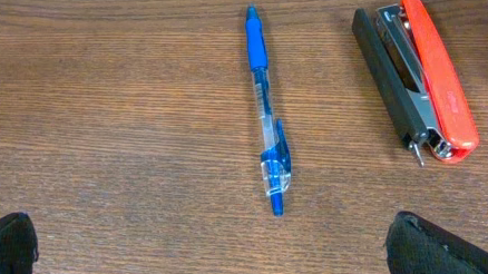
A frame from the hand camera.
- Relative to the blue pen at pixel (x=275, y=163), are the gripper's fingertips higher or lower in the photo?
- Lower
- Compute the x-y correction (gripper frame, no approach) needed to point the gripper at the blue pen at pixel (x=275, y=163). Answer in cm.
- Right by 3 centimetres and down by 4 centimetres
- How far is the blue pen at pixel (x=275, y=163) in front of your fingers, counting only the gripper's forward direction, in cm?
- About 9 centimetres
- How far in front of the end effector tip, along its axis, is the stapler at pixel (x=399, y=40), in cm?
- About 13 centimetres
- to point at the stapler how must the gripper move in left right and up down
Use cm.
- Right by 11 centimetres and up by 1 centimetre
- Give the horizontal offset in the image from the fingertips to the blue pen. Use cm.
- Right by 3 centimetres
